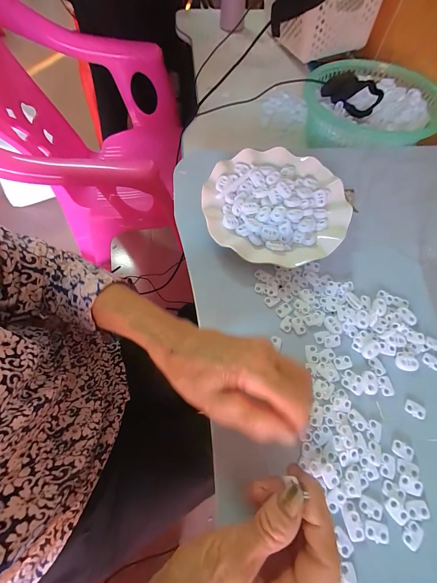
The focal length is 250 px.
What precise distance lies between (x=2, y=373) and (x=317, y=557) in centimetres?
25.2

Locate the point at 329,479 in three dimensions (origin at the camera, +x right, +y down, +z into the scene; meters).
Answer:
(0.095, 0.159, 0.213)

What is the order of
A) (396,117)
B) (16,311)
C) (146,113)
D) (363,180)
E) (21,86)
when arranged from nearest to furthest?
1. (16,311)
2. (363,180)
3. (396,117)
4. (21,86)
5. (146,113)

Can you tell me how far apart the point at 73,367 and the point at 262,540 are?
0.283 meters

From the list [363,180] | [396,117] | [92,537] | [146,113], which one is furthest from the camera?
[146,113]

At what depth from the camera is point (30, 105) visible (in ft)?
2.315

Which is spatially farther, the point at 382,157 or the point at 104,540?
the point at 382,157

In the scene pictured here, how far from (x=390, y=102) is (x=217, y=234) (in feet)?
1.505

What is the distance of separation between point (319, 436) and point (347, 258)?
202mm

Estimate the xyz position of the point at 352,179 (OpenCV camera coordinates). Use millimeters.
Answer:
(203, -169, 381)

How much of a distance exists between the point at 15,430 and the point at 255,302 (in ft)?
0.808

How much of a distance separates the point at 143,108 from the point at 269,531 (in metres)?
1.118

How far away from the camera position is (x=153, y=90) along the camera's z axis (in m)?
0.836

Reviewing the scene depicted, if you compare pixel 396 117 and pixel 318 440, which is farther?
pixel 396 117

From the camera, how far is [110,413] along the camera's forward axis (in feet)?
1.126

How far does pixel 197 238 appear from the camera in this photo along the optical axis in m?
0.463

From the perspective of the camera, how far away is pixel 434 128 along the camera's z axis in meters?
0.392

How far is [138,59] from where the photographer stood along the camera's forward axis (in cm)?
76.6

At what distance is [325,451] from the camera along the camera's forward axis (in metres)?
0.225

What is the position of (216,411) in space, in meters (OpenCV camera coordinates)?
(-0.002, 0.084, 0.175)

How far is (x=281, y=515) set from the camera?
15.2 centimetres

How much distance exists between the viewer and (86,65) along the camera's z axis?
118.2 cm

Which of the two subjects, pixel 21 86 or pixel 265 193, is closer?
pixel 265 193
